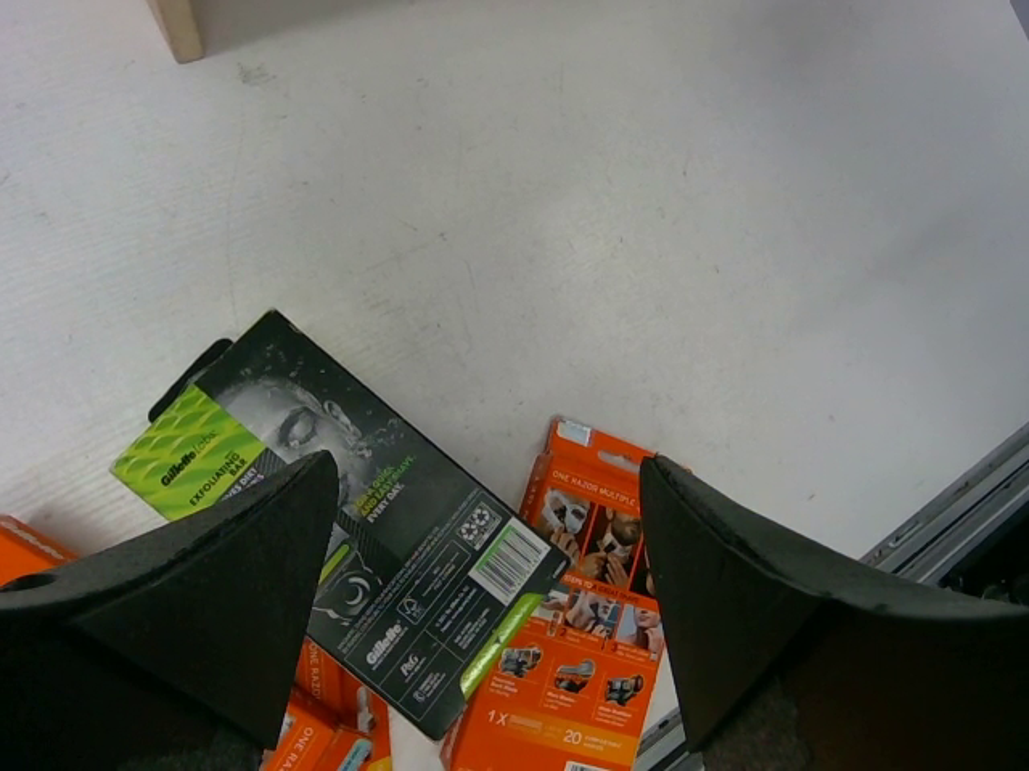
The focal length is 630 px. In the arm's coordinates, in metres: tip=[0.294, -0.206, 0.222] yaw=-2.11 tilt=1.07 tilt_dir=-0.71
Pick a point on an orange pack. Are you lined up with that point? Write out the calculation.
Orange pack: at (563, 702)
Going straight down, the gripper lands at: (409, 478)
Error right in the image ≈ 0.091 m
Error up in the image ≈ -0.116 m
Image right, in the arm's axes = (cos(yaw), sin(yaw)) = (cos(-2.11), sin(-2.11)) = (-0.513, -0.858)
Image up, in the arm's axes = (-sin(yaw), cos(yaw)) = (0.858, -0.513)
Move = error right · image right + error up · image up = 0.091 · (-0.513, -0.858) + (-0.116) · (0.858, -0.513) = (-0.146, -0.019) m
Goal = tip + move = (0.294, -0.206) + (-0.146, -0.019) = (0.148, -0.225) m
Distance to move = √((-0.146)² + (-0.019)²) = 0.147 m
Lined up (within 0.02 m)? 0.147 ≥ 0.02, so no
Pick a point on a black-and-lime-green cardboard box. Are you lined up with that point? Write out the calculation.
Black-and-lime-green cardboard box: at (434, 574)
Going straight down, the gripper lands at: (409, 478)
Error right in the image ≈ 0.012 m
Error up in the image ≈ -0.041 m
Image right, in the arm's axes = (cos(yaw), sin(yaw)) = (cos(-2.11), sin(-2.11)) = (-0.513, -0.858)
Image up, in the arm's axes = (-sin(yaw), cos(yaw)) = (0.858, -0.513)
Move = error right · image right + error up · image up = 0.012 · (-0.513, -0.858) + (-0.041) · (0.858, -0.513) = (-0.041, 0.011) m
Goal = tip + move = (0.294, -0.206) + (-0.041, 0.011) = (0.253, -0.195) m
Distance to move = √((-0.041)² + 0.011²) = 0.042 m
Lined up (within 0.02 m)? 0.042 ≥ 0.02, so no
